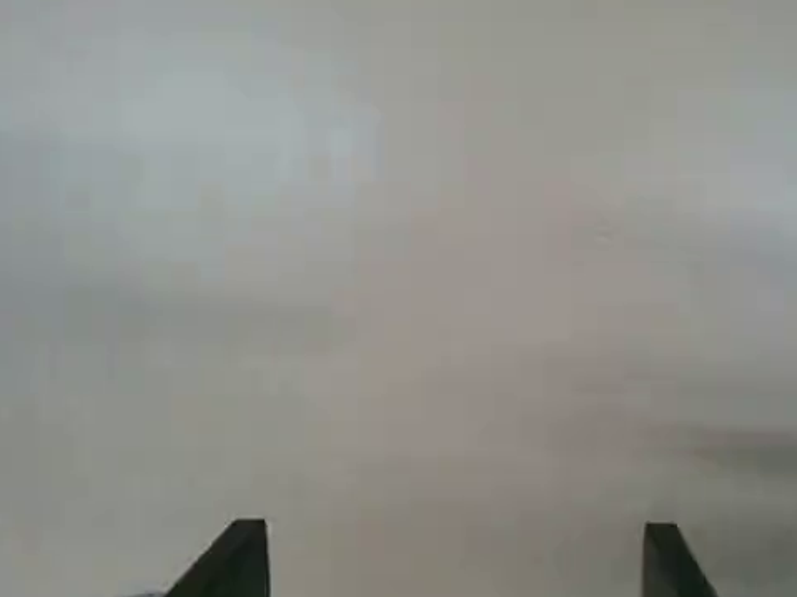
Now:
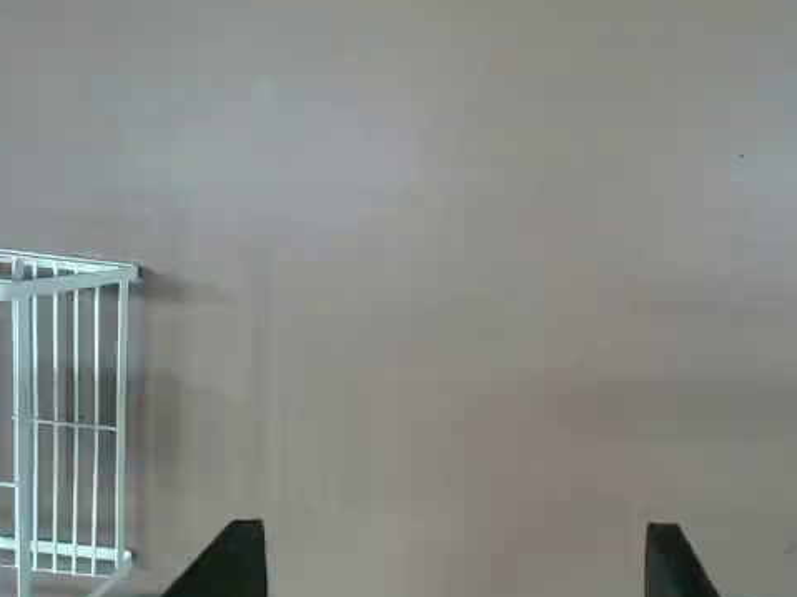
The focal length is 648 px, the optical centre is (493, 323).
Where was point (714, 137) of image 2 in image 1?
[622, 234]
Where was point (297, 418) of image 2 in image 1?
[36, 551]
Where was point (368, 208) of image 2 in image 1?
[136, 287]
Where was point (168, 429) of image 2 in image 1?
out of view
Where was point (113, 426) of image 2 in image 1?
out of view
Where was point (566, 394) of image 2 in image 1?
[397, 554]
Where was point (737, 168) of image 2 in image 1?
[651, 280]
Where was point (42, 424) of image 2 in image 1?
out of view
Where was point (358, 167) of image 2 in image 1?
[123, 229]
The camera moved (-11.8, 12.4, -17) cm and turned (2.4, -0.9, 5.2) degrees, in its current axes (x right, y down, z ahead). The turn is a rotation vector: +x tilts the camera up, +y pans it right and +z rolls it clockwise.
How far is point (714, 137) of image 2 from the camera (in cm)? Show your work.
Same point in image 1: (622, 234)
Lens distortion: small
Corrected for the turn = (622, 234) rotated by (-2.4, 0.9, -5.2) degrees = (625, 250)
Shift in y = 250 − 137 = 113 px
Pixels from centre = 250 − 323 = -73 px
Depth = (focal length × move down − pixels from centre × move ahead) / shift = (648 × 12.4 − (-73) × (-17)) / 113 = (8035.2 − 1241) / 113 = 6794.2 / 113 = 60.1 cm
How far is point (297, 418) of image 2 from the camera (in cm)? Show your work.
Same point in image 1: (36, 551)
Lens distortion: small
Corrected for the turn = (36, 551) rotated by (-2.4, 0.9, -5.2) degrees = (67, 620)
Shift in x = 67 − 297 = -230 px
Pixels from centre = 67 − 493 = -426 px
Depth = (focal length × move right − pixels from centre × move ahead) / shift = (648 × (-11.8) − (-426) × (-17)) / (-230) = (-7646.4 − 7242) / (-230) = -14888.4 / (-230) = 64.7 cm
